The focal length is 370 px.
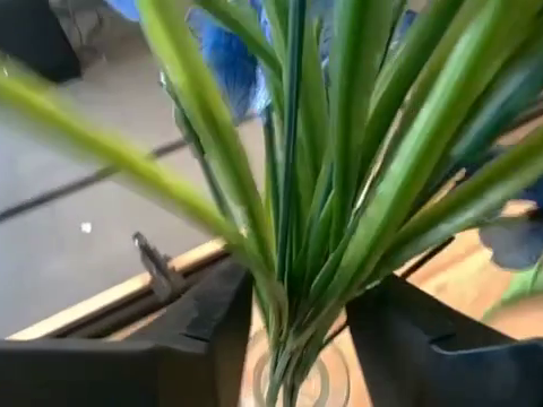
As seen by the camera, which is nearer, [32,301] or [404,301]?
[404,301]

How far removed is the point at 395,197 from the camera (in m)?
0.081

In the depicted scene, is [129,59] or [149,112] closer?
[149,112]

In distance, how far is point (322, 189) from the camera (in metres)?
0.087

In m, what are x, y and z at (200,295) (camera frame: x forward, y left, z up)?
(0.074, 0.014, -0.019)

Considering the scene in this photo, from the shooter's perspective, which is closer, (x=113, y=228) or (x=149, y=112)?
(x=113, y=228)

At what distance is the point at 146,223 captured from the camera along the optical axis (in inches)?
64.55

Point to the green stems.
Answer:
(294, 227)

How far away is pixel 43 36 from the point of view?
2.325m

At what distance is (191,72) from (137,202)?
1766 millimetres

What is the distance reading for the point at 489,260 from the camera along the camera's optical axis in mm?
332

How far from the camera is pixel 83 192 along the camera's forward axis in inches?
71.05

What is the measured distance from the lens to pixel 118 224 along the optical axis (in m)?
1.648

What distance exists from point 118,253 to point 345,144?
5.324 ft

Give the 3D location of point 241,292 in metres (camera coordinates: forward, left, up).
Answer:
(0.079, 0.007, -0.019)

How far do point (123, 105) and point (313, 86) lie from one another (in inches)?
96.35

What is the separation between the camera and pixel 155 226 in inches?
63.82
